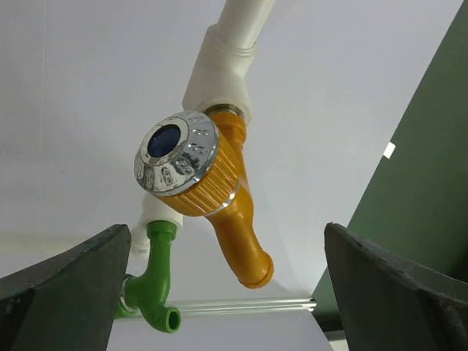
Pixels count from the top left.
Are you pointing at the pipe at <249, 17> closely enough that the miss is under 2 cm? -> No
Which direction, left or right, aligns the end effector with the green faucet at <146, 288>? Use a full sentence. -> Horizontally, the green faucet at <146, 288> is offset from the gripper to the left.
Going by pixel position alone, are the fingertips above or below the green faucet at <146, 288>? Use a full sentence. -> In the image, the fingertips are above the green faucet at <146, 288>.
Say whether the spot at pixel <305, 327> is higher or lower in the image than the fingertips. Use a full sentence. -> The spot at pixel <305, 327> is lower in the image.
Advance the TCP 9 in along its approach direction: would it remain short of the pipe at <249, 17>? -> No
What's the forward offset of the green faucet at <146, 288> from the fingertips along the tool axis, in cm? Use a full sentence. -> The forward distance from the fingertips along the approach axis to the green faucet at <146, 288> is 3.8 cm.
